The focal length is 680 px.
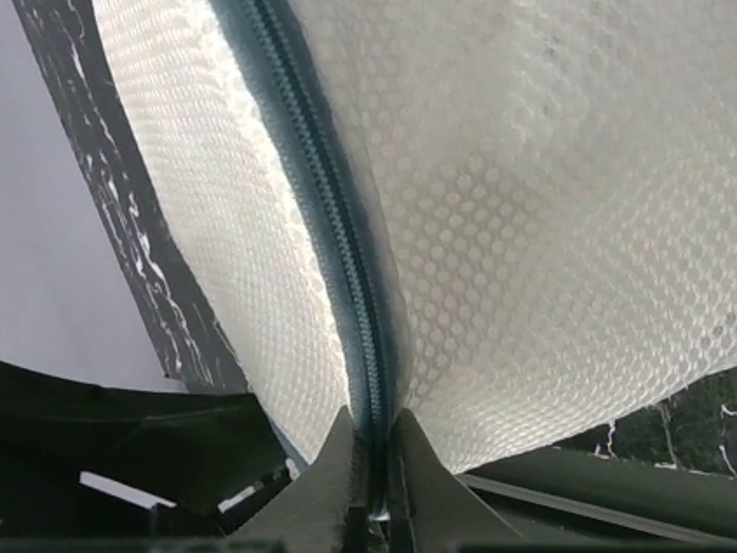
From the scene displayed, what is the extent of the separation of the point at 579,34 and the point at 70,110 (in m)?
0.614

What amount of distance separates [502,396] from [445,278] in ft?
0.118

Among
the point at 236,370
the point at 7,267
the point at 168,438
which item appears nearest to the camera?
the point at 168,438

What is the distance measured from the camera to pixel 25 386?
219 mm

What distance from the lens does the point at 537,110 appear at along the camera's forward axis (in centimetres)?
14.6

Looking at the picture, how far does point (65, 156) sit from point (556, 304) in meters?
0.668

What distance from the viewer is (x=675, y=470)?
9.88 inches

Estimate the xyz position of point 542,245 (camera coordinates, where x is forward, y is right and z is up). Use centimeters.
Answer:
(15.2, 3.9, 0.7)

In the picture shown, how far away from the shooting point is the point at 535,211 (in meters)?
0.150

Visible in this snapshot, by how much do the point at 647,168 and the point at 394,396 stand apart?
83 mm

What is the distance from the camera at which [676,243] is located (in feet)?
0.537

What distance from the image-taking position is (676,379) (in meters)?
0.179

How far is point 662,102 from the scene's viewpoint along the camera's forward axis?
0.156m

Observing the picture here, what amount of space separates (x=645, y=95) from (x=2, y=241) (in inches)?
26.51

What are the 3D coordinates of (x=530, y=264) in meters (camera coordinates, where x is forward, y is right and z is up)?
(0.152, 0.036, 0.003)

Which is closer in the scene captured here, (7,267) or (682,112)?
(682,112)

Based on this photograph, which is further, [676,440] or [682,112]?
[676,440]

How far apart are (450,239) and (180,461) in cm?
14.3

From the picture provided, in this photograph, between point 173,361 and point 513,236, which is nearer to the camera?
point 513,236

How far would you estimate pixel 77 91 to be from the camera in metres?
0.620

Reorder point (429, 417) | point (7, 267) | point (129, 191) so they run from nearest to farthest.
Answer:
point (429, 417) < point (129, 191) < point (7, 267)

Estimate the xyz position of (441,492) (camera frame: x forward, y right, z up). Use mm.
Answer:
(93, 10, -30)

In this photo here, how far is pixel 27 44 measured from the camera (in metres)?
0.696
